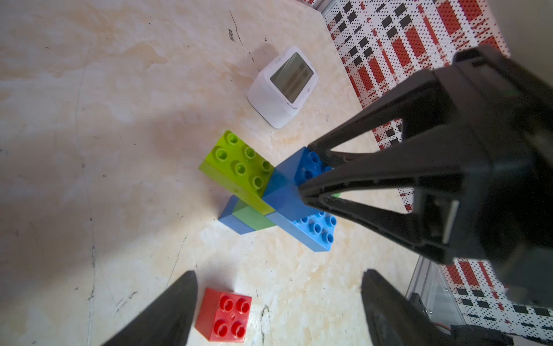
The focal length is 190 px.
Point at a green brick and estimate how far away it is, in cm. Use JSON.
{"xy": [233, 165], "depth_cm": 13.9}
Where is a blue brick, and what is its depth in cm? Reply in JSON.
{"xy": [312, 229], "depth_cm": 15.4}
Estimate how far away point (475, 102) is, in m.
0.076
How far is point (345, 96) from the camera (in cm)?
51.0
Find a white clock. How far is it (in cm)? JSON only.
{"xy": [285, 83], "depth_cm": 29.0}
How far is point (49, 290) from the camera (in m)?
0.134
